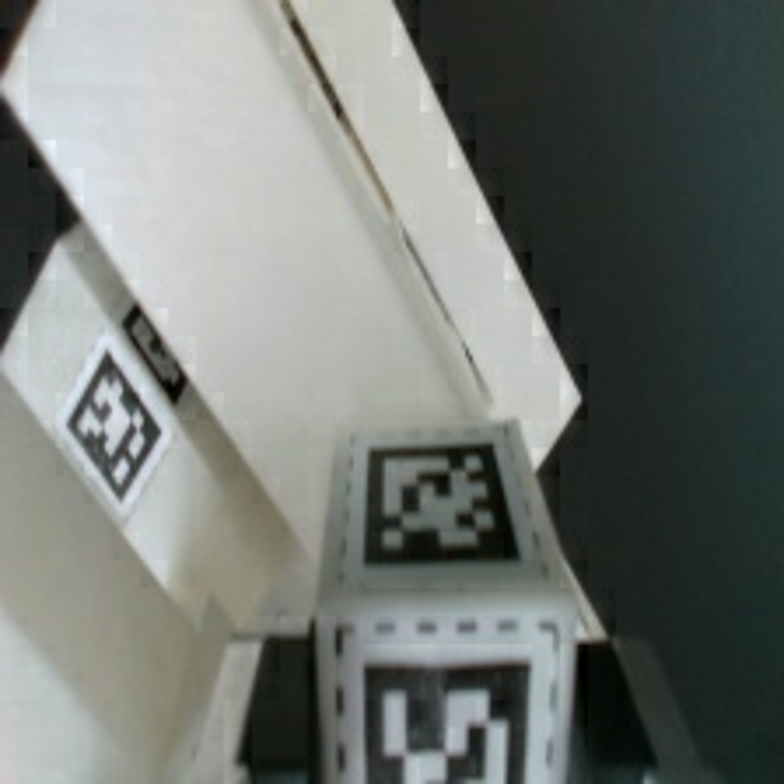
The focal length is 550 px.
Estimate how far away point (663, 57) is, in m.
0.19
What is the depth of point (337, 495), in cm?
7.8
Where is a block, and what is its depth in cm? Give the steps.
Location: (446, 614)
Edges: (320, 603), (572, 603)
Size in pixels = 572 - 320 = 252 px
True size ≈ 3.0 cm
Depth = focal length * true size / size in pixels = 550 * 3.0 / 252 = 6.5 cm
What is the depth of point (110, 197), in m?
0.09
